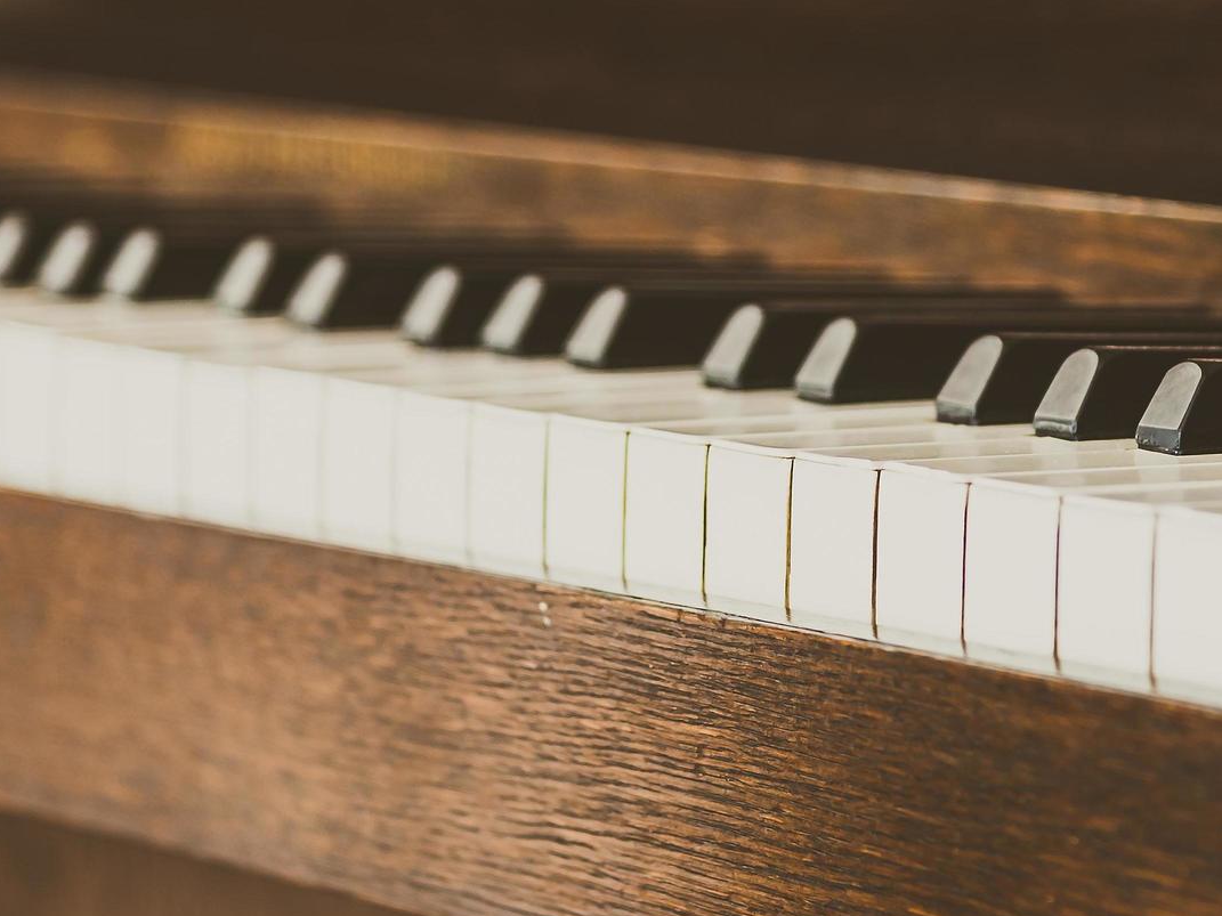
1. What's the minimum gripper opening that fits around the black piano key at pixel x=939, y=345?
1.0 cm
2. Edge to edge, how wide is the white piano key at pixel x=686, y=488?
2.5 cm
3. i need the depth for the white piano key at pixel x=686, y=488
43.1 cm
